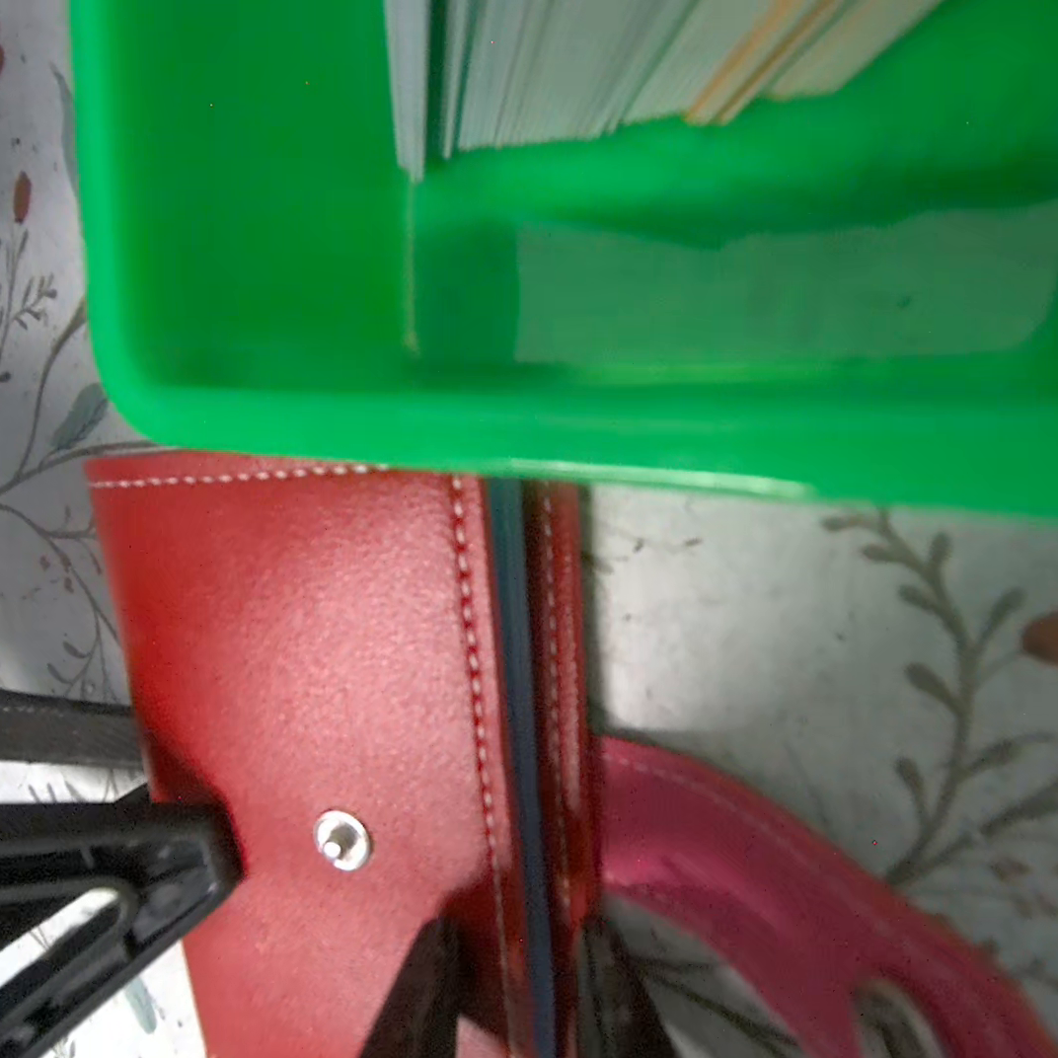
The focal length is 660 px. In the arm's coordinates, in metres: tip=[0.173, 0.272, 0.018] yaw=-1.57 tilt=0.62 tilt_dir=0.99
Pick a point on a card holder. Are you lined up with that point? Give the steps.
Card holder: pixel (314, 667)
Going straight down, the gripper lands at: (515, 957)
Gap right in the picture ≈ -0.024 m
Gap up in the picture ≈ 0.039 m
Picture right, in the arm's axes = (cos(yaw), sin(yaw)) = (cos(-1.57), sin(-1.57)) = (0.001, -1.000)
Picture up, in the arm's axes = (-sin(yaw), cos(yaw)) = (1.000, 0.001)
Move = gap right × picture right + gap up × picture up = -0.024 × (0.001, -1.000) + 0.039 × (1.000, 0.001) = (0.039, 0.024) m
Target = tip + move = (0.173, 0.272) + (0.039, 0.024) = (0.212, 0.296) m
Distance to move = √(0.039² + 0.024²) = 0.046 m
Lined up (within 0.02 m)? 0.046 ≥ 0.02, so no
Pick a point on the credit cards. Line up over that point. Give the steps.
Credit cards: pixel (632, 72)
Going straight down, the gripper lands at: (515, 957)
Gap right in the picture ≈ 0.018 m
Gap up in the picture ≈ 0.100 m
Picture right, in the arm's axes = (cos(yaw), sin(yaw)) = (cos(-1.57), sin(-1.57)) = (0.001, -1.000)
Picture up, in the arm's axes = (-sin(yaw), cos(yaw)) = (1.000, 0.001)
Move = gap right × picture right + gap up × picture up = 0.018 × (0.001, -1.000) + 0.100 × (1.000, 0.001) = (0.100, -0.018) m
Target = tip + move = (0.173, 0.272) + (0.100, -0.018) = (0.273, 0.254) m
Distance to move = √(0.100² + (-0.018)²) = 0.102 m
Lined up already (within 0.02 m)? 0.102 ≥ 0.02, so no
